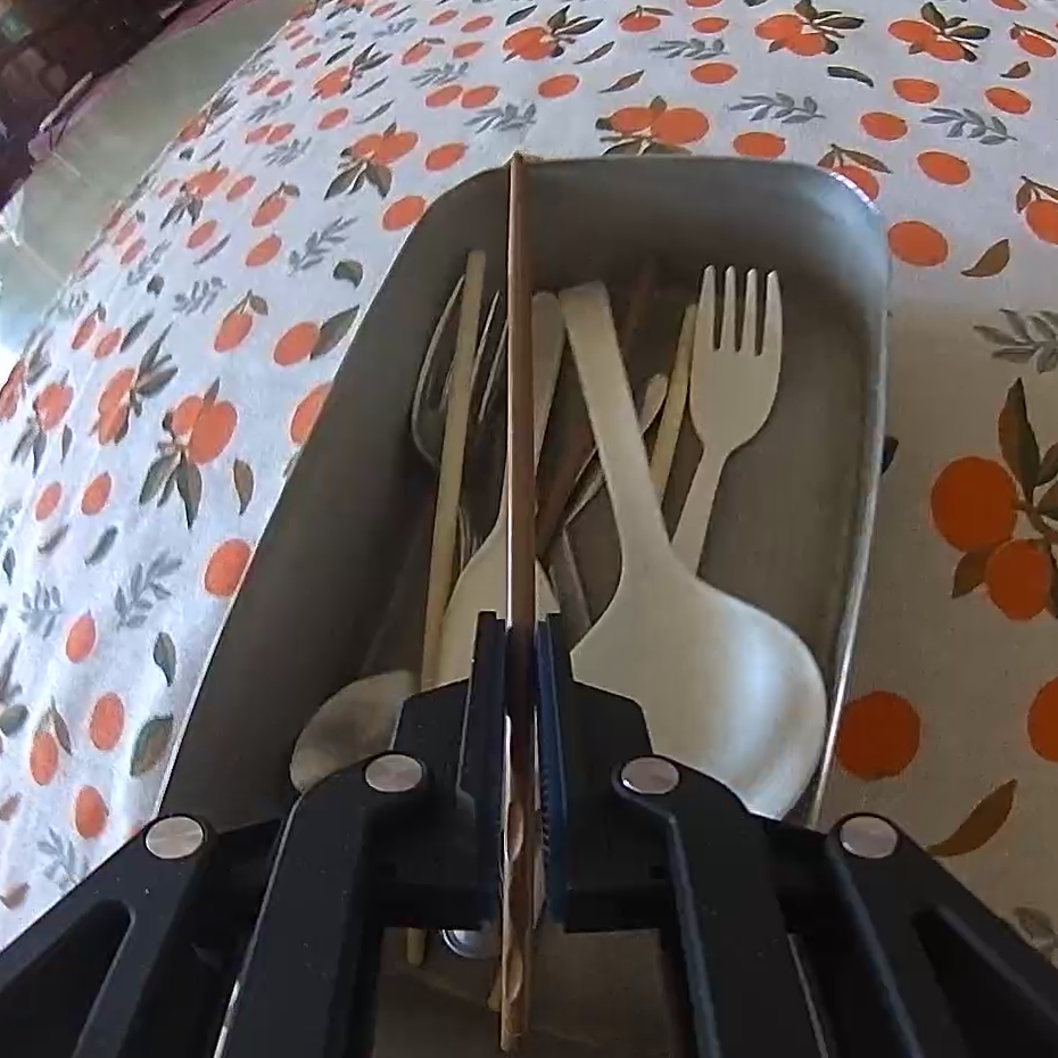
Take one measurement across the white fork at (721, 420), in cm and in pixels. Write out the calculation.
Physical span ~ 2.0 cm
Endpoints: (690, 417), (763, 424)
Apparent span = sqrt((763 - 690)**2 + (424 - 417)**2) = 73 px
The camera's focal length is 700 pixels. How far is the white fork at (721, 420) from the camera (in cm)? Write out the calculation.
Depth = focal length * physical span / apparent span = 700 * 2.0 / 73 = 19.2 cm
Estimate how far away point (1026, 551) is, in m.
0.139
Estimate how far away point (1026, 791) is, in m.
0.114
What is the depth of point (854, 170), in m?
0.215
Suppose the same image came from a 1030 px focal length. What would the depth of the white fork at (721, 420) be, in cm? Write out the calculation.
Depth = focal length * physical span / apparent span = 1030 * 2.0 / 73 = 28.2 cm
